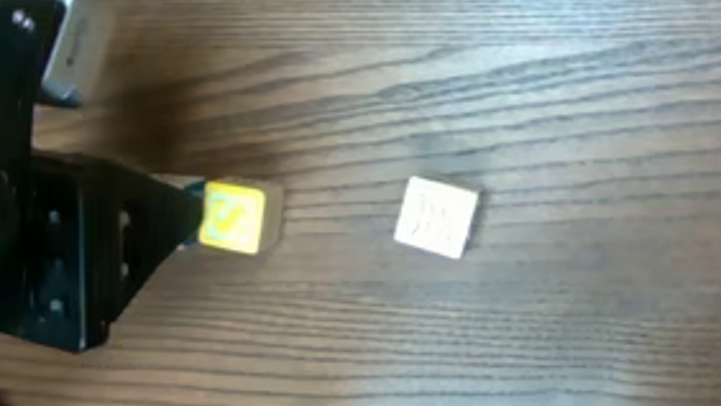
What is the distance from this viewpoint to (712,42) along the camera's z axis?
1.168 feet

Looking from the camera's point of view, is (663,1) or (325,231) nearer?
(663,1)

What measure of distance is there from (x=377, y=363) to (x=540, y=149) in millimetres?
129

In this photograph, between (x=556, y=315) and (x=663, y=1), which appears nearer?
(x=663, y=1)

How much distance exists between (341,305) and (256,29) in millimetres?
141

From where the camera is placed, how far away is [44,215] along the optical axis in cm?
28.2

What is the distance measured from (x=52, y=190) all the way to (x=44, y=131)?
170 mm

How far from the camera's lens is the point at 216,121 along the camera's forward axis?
411 millimetres

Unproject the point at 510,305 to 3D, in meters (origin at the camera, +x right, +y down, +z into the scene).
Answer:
(0.068, 0.047, 0.388)

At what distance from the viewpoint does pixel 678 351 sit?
0.37 meters

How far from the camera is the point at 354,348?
40.8 cm

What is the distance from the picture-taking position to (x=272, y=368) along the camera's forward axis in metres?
0.42

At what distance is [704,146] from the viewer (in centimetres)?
36.1

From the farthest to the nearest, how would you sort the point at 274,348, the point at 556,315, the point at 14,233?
the point at 274,348 > the point at 556,315 > the point at 14,233

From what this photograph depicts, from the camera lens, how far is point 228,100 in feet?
1.34

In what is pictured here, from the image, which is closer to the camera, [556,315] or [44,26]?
[44,26]

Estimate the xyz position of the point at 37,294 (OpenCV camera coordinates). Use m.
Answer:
(-0.115, 0.033, 0.289)

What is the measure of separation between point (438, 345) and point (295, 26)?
167 millimetres

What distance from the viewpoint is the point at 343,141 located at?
1.305 ft

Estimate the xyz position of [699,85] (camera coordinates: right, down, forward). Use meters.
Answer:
(0.143, -0.050, 0.359)

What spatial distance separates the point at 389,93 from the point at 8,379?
0.27 metres

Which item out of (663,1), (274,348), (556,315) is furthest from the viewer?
(274,348)

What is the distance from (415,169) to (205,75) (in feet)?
0.38
